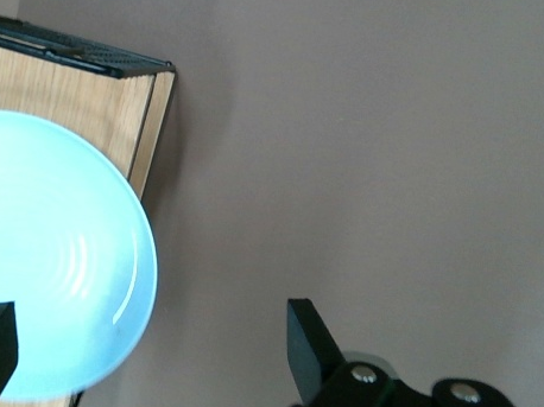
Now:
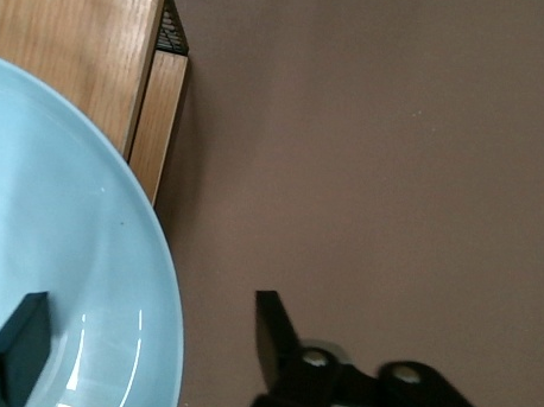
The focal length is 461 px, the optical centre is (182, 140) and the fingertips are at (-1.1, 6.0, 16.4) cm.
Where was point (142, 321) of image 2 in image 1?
[136, 262]
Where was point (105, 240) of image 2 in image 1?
[117, 220]
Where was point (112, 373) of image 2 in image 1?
[119, 288]
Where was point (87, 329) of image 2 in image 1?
[107, 264]
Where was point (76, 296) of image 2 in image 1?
[101, 247]
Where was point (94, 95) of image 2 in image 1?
[112, 139]
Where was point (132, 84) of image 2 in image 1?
[134, 134]
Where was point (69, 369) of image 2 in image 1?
[96, 284]
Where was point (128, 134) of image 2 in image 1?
[131, 162]
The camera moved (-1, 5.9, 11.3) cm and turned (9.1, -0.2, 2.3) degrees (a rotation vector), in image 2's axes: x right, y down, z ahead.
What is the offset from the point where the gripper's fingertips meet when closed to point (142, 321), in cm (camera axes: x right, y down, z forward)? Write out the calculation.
In image 1: (136, 262)
Lens distortion: small, but the point shifts too little to triangulate reliably
Estimated depth ≈ 14.2 cm
Right of the camera = (x - centre x) × depth / focal length = (142 - 182) × 14.2 / 461 = -1.2 cm
Down from the camera = (y - centre y) × depth / focal length = (321 - 140) × 14.2 / 461 = 5.6 cm
Offset = (right, down, depth) - fingertips = (-1.2, 5.6, 14.2) - (-1.1, 6.0, 16.4) = (-0.1, -0.4, -2.2) cm
Would the fingertips close on that exact spot? yes
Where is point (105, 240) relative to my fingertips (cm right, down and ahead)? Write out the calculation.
In image 1: (117, 220)
Lens distortion: small
With the camera's turn undone = (117, 220) rotated by (-9.1, 0.2, -2.3) degrees = (121, 301)
Shift in y = 301 - 240 = 61 px
Pixels from centre = 301 - 140 = 161 px
Depth = (focal length × move down - pixels from centre × move ahead) / shift = (461 × 5.9 - 161 × 11.3) / 61 = (2719.9 - 1819.3) / 61 = 900.6 / 61 = 14.8 cm
Right of the camera = (x - centre x) × depth / focal length = (105 - 182) × 14.8 / 461 = -2.5 cm
Down from the camera = (y - centre y) × depth / focal length = (240 - 140) × 14.8 / 461 = 3.2 cm
Offset = (right, down, depth) - fingertips = (-2.5, 3.2, 14.8) - (-1.1, 6.0, 16.4) = (-1.4, -2.8, -1.6) cm
Would the fingertips close on that exact spot? no
